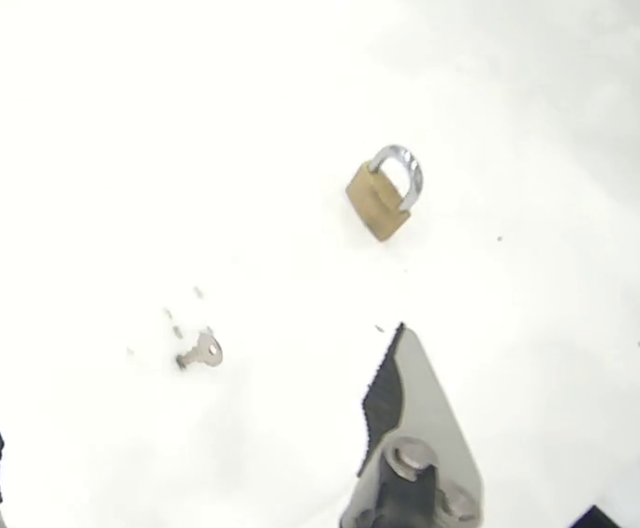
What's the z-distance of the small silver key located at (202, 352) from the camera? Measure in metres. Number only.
0.263

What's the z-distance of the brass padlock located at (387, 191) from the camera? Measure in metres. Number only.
0.301

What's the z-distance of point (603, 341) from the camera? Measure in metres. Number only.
0.345

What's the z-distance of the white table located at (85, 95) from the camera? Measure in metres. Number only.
0.309

